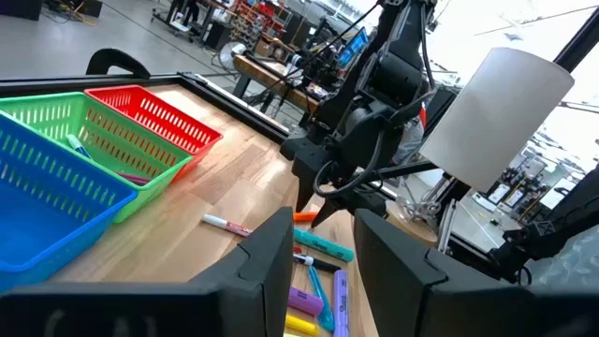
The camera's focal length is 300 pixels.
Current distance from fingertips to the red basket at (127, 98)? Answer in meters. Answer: The fingertips are 0.445 m from the red basket at (127, 98).
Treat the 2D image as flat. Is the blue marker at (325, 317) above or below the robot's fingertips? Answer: In the 2D image, the blue marker at (325, 317) is below the robot's fingertips.
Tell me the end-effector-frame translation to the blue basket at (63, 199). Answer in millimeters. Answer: In the tool frame, the offset from the fingertips to the blue basket at (63, 199) is 224 mm left, 60 mm down and 146 mm forward.
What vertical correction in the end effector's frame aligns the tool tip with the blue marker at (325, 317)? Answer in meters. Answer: For the arm to point straight at the blue marker at (325, 317), its up/down shift in the gripper's frame is 0.207 m down.
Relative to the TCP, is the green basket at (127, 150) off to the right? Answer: Nope
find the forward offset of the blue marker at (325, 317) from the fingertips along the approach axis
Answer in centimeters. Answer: I'd say 15.8 cm.
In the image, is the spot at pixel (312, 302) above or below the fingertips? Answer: In the image, the spot at pixel (312, 302) is below the fingertips.
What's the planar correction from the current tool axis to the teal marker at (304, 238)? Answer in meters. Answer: To line the gripper up with the teal marker at (304, 238) in its own frame, it should move 0.007 m left and 0.186 m down.
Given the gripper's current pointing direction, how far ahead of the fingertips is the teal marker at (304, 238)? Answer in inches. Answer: Around 11.1 in to go.
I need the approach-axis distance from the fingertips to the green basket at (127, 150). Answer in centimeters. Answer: Approximately 25.7 cm.
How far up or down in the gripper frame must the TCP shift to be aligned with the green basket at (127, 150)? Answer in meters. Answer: The up/down move of the end effector in its own frame that lines it up with the green basket at (127, 150) is 0.046 m down.
